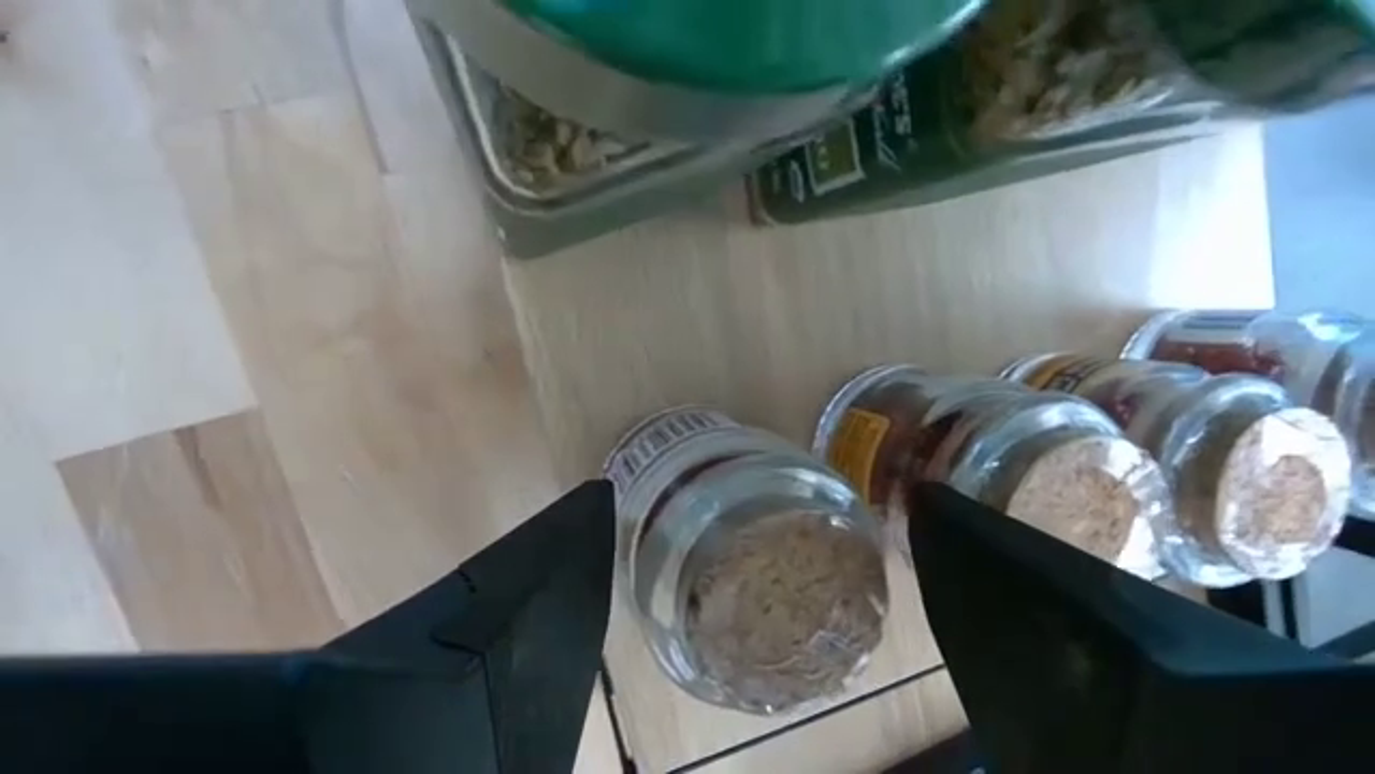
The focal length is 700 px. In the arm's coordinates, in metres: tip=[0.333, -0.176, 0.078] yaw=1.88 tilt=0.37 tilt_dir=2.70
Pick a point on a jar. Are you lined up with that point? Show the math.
Jar: pixel (1028, 450)
Where the gripper would land: (767, 509)
Gap right in the image ≈ 0.045 m
Gap up in the image ≈ 0.008 m
Image right, in the arm's axes = (cos(yaw), sin(yaw)) = (cos(1.88), sin(1.88)) = (-0.304, 0.953)
Image up, in the arm's axes = (-sin(yaw), cos(yaw)) = (-0.953, -0.304)
Move = gap right × image right + gap up × image up = 0.045 × (-0.304, 0.953) + 0.008 × (-0.953, -0.304) = (-0.021, 0.040) m
Goal = tip + move = (0.333, -0.176) + (-0.021, 0.040) = (0.312, -0.136) m
Distance to move = √((-0.021)² + 0.040²) = 0.045 m
Lined up (within 0.02 m)? 0.045 ≥ 0.02, so no
